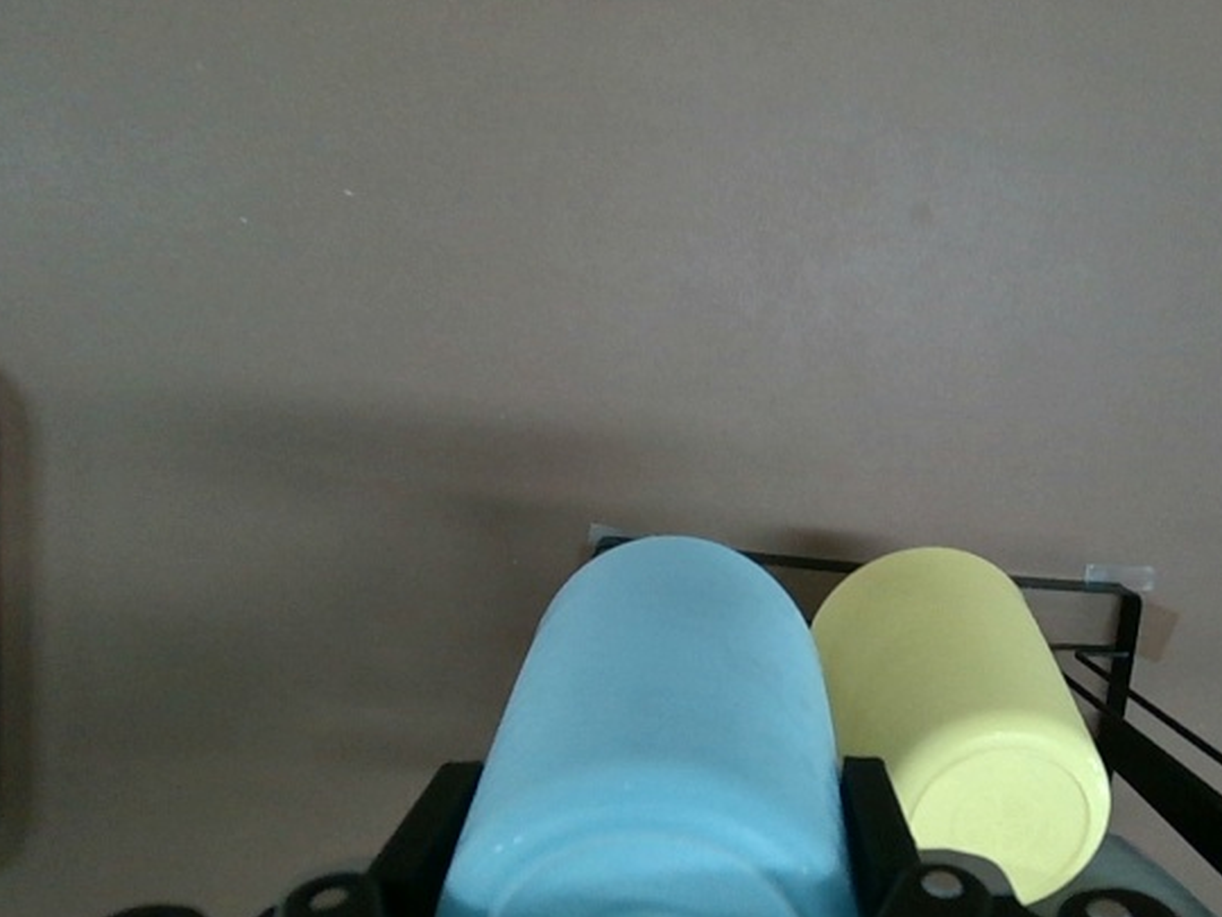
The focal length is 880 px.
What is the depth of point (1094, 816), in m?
0.20
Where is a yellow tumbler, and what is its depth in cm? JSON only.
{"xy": [965, 718], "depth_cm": 20.3}
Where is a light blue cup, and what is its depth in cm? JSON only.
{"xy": [659, 775], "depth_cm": 11.8}
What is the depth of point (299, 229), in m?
0.33
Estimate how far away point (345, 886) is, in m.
0.11
